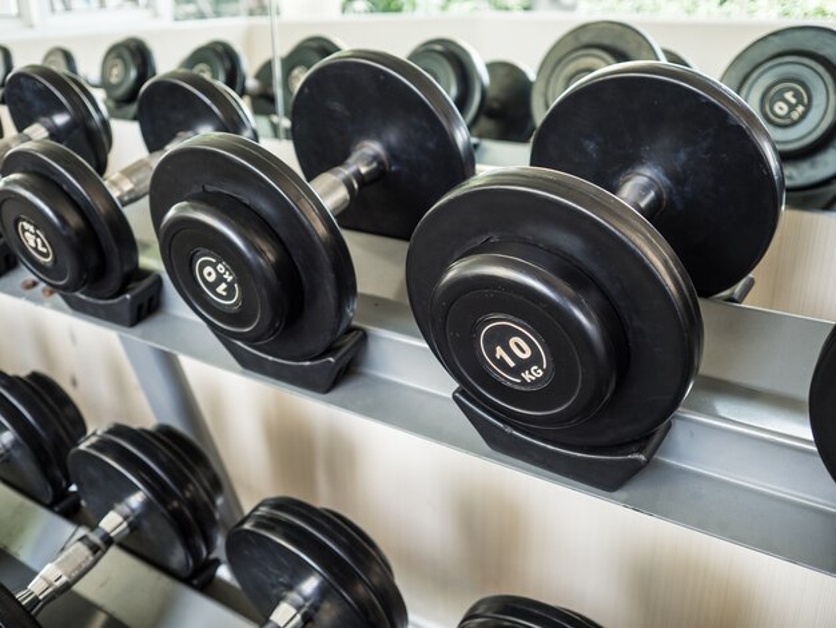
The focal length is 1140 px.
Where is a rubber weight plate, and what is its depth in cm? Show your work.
Pixel: (556, 305)
Opposite edges: (430, 211), (679, 401)
Apparent size = √((679 − 430)² + (401 − 211)²) = 313 px
Physical size ≈ 18.2 cm
Depth = focal length × physical size / apparent size = 1140 × 18.2 / 313 = 66.3 cm
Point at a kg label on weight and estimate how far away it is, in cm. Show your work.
Pixel: (513, 353)
Opposite edges: (478, 322), (548, 382)
Apparent size = √((548 − 478)² + (382 − 322)²) = 92 px
Physical size ≈ 5.5 cm
Depth = focal length × physical size / apparent size = 1140 × 5.5 / 92 = 68.2 cm
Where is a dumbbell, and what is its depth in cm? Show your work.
Pixel: (594, 266)
Opposite edges: (486, 438), (711, 82)
Apparent size = √((711 − 486)² + (438 − 82)²) = 421 px
Physical size ≈ 25.6 cm
Depth = focal length × physical size / apparent size = 1140 × 25.6 / 421 = 69.3 cm
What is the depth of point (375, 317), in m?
0.87
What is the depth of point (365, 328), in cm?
85.9
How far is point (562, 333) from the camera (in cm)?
65.3
